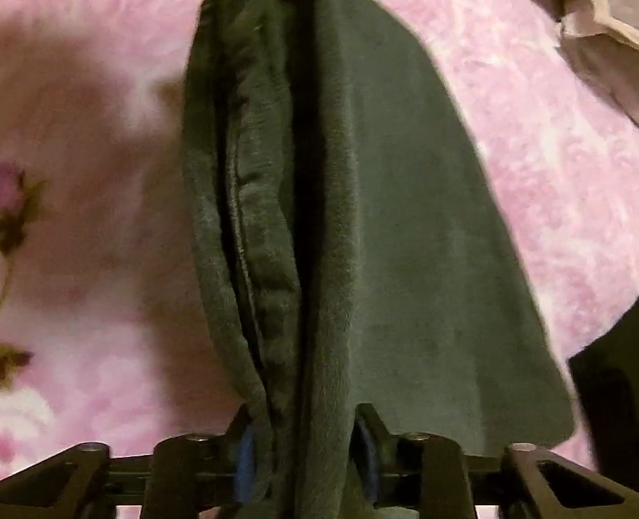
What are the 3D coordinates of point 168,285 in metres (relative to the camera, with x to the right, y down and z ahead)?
(-0.072, 0.012, 0.229)

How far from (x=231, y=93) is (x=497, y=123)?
358 millimetres

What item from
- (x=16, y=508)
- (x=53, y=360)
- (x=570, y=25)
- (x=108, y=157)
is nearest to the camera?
(x=16, y=508)

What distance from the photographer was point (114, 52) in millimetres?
258

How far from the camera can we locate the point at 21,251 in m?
0.20

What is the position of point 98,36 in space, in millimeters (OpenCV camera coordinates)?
(-132, -139, 257)

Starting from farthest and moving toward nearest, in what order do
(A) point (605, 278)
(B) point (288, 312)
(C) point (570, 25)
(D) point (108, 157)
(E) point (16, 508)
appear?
(C) point (570, 25) > (A) point (605, 278) > (D) point (108, 157) > (B) point (288, 312) > (E) point (16, 508)

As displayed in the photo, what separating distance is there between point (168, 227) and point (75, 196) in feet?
0.17

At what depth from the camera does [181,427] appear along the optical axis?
0.675 feet

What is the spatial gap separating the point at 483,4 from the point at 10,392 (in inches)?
22.82

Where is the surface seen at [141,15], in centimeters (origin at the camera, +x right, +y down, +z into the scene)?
(-11.2, -16.0, 27.5)

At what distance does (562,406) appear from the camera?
256 mm

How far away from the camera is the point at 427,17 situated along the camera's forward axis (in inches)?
16.90

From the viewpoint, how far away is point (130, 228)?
230mm

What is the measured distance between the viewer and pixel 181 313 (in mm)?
227

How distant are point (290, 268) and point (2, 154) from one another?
19.1 centimetres

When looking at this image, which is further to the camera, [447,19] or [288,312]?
[447,19]

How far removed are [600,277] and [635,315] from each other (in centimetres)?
7.4

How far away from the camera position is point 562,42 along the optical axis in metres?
0.56

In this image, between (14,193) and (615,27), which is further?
(615,27)

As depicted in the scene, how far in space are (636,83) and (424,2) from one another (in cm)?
35.4

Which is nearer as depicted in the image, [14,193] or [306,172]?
[306,172]

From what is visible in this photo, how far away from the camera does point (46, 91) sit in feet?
0.76
